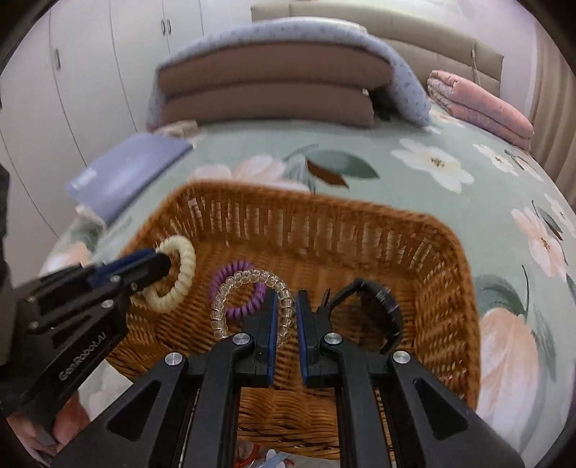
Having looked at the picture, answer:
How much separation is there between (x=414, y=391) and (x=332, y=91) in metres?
0.551

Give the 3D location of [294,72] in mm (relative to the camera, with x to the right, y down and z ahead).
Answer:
(18, -389, 406)

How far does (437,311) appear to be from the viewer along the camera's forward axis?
5.48 inches

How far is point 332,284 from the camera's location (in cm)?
18.9

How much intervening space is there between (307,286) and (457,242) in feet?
0.455

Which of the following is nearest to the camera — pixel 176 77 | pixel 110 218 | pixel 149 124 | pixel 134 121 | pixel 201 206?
pixel 201 206

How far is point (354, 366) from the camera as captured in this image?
0.208 feet

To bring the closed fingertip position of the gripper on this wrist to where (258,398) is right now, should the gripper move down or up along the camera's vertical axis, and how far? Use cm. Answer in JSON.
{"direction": "down", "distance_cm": 7.0}

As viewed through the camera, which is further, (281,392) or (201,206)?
(201,206)

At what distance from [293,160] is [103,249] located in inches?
13.27

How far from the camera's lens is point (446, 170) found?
1.109ft

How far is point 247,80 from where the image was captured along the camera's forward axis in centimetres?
43.2

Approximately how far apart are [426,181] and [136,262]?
397 millimetres

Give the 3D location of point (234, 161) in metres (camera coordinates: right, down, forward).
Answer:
(-0.092, -0.137, 0.364)

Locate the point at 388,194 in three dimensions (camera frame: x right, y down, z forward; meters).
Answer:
(0.144, -0.064, 0.286)

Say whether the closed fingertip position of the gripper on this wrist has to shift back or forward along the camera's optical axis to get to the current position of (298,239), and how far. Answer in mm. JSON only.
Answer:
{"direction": "forward", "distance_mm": 77}

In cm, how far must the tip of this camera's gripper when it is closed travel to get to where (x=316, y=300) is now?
5.7

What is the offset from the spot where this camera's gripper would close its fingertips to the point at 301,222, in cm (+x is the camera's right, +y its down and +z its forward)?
(1.2, -5.2, 6.9)

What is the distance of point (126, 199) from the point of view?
0.977 ft

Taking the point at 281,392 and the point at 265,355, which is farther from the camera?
the point at 281,392

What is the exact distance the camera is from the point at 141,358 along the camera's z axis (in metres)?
0.119

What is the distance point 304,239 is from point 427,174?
0.288 m

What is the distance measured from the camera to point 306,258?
0.208 meters

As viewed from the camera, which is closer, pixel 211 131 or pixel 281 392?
pixel 281 392

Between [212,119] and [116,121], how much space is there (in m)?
0.861

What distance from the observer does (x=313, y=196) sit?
0.190 metres

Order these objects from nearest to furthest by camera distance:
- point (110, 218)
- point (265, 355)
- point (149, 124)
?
point (265, 355) < point (110, 218) < point (149, 124)
